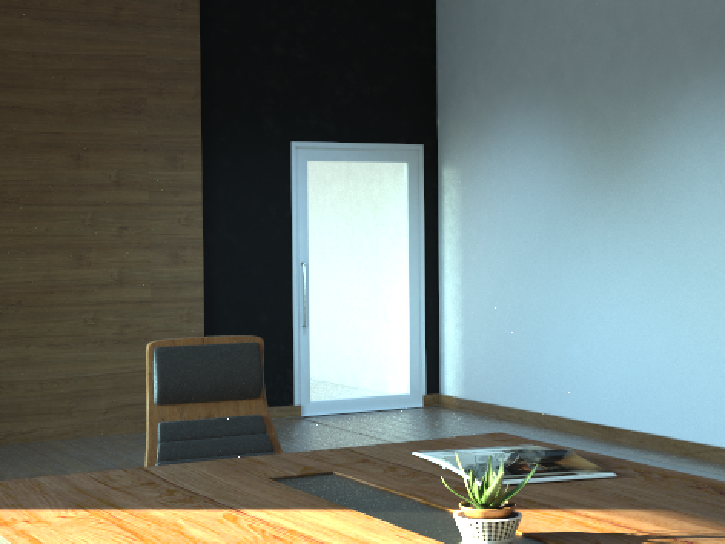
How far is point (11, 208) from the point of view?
31.2 ft

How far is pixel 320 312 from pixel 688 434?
3297 mm

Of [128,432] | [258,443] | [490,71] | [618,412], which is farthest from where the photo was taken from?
[490,71]

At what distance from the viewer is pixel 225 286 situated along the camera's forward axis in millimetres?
10392

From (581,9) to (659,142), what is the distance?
127 centimetres

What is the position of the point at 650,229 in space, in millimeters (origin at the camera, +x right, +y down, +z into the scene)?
(1896, -278, 8961)

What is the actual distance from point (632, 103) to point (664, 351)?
166 cm

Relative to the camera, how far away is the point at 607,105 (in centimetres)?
932

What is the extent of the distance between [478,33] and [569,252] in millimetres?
2065

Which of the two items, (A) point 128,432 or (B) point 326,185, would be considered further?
(B) point 326,185

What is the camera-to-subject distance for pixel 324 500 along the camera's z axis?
132 inches

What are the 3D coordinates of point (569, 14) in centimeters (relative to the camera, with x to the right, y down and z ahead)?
(147, -183, 967)

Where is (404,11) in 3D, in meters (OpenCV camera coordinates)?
(0.34, -2.12, 11.09)

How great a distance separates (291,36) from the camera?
1061 cm

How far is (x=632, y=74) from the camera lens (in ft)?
29.8

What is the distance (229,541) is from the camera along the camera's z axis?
9.54ft

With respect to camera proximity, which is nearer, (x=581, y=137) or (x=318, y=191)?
(x=581, y=137)

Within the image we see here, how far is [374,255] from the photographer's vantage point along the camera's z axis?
11.0 metres

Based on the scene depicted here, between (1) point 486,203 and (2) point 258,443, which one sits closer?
(2) point 258,443

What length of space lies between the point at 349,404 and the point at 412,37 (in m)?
3.03

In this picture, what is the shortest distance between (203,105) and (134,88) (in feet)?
1.94

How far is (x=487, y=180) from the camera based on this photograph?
10634 mm

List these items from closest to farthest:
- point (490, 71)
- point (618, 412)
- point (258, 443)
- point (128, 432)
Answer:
point (258, 443)
point (618, 412)
point (128, 432)
point (490, 71)
